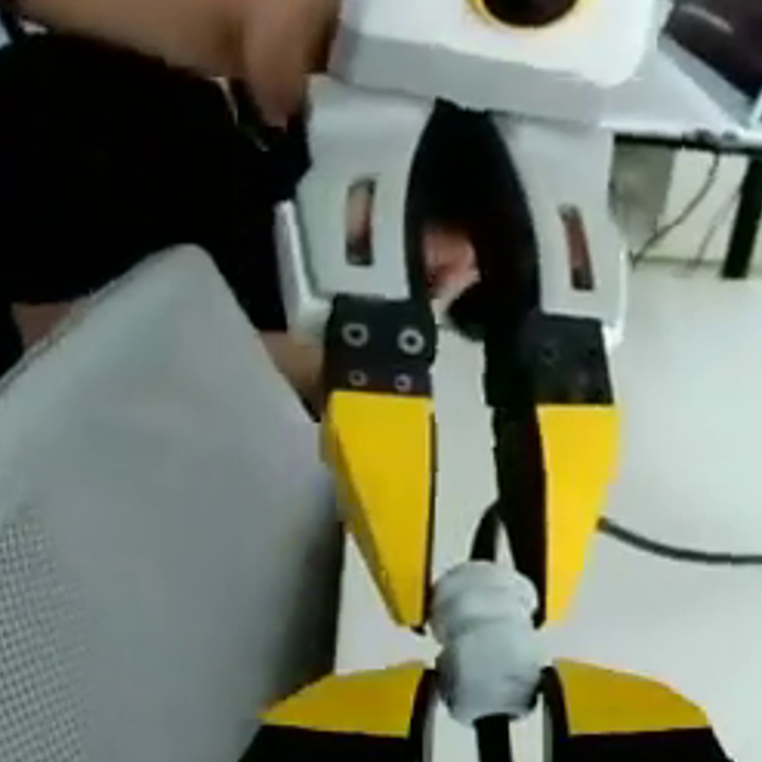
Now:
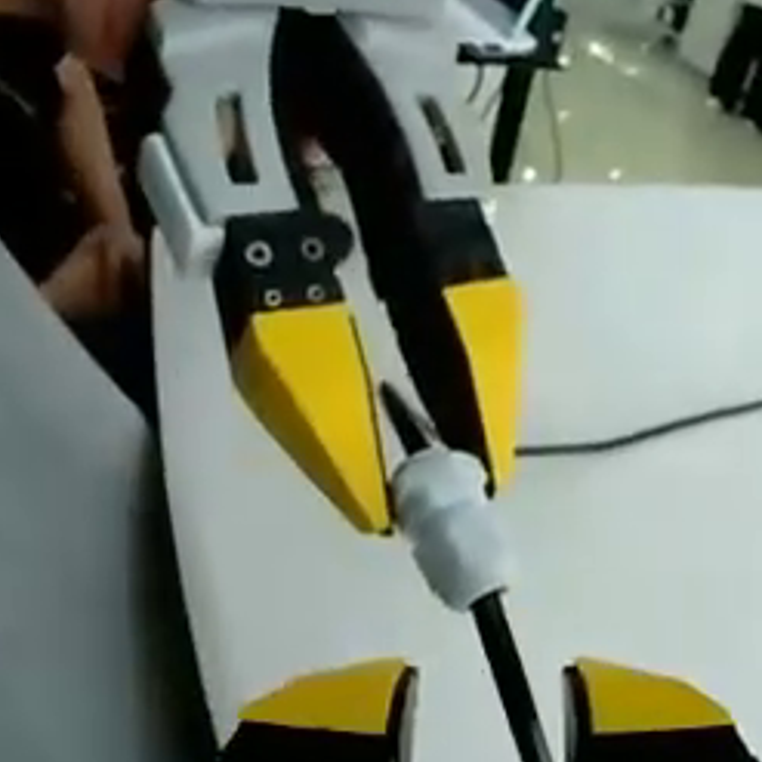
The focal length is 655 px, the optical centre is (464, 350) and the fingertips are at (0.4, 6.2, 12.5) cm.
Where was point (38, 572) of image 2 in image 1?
[194, 581]
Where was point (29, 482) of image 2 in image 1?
[205, 496]
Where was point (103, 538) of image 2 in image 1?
[272, 565]
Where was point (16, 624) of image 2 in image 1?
[158, 624]
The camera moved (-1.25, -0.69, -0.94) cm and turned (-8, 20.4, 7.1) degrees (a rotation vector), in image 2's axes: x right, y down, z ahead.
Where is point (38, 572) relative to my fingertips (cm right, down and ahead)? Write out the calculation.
In image 1: (194, 581)
Lens distortion: too large to triangulate
Depth by eye ≈ 22.8 cm
Right of the camera ≈ -18.5 cm
Down from the camera ≈ 9.6 cm
From the fingertips = (right, down, depth) - fingertips = (-18.5, 9.6, 22.8) - (0.4, 6.2, 12.5) = (-18.9, 3.4, 10.3) cm
Would the fingertips close on that exact spot? no
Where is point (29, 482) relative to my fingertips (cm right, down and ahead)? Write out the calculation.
In image 1: (205, 496)
Lens distortion: too large to triangulate
Depth by eye ≈ 24.4 cm
Right of the camera ≈ -19.7 cm
Down from the camera ≈ 6.0 cm
From the fingertips = (right, down, depth) - fingertips = (-19.7, 6.0, 24.4) - (0.4, 6.2, 12.5) = (-20.1, -0.2, 11.9) cm
Would the fingertips close on that exact spot? no
